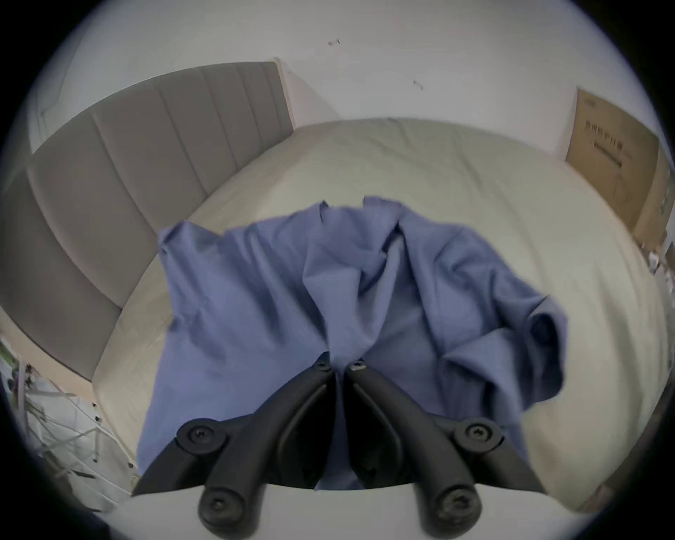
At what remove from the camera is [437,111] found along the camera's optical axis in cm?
62.2

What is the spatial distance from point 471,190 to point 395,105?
707 mm

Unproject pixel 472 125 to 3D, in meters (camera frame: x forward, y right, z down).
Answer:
(0.610, 0.611, -0.662)

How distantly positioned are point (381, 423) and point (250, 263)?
174 millimetres

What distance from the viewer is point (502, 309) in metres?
0.12

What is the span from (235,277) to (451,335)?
186mm

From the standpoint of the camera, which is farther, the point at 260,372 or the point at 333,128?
the point at 333,128

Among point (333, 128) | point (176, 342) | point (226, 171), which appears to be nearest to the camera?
point (176, 342)

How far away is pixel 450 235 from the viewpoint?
159 millimetres

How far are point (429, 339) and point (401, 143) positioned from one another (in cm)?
48.7

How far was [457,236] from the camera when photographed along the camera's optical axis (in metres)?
0.16

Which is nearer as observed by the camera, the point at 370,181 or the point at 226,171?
the point at 370,181

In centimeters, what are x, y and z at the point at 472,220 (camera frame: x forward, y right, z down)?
(22.0, 17.8, -6.7)

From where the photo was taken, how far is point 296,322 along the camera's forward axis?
14.7 cm

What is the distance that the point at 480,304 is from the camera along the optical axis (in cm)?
13.1

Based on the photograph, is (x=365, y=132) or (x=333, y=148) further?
(x=365, y=132)

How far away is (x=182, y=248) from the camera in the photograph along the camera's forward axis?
0.633 ft

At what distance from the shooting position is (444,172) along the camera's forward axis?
1.011 feet

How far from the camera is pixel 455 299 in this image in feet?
0.45

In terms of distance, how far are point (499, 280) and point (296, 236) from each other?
0.19 metres

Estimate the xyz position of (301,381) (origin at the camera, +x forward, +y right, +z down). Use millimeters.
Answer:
(76, -16, 47)

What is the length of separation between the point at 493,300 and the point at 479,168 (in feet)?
1.15

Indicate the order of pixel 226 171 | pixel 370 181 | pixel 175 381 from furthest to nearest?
pixel 226 171
pixel 370 181
pixel 175 381
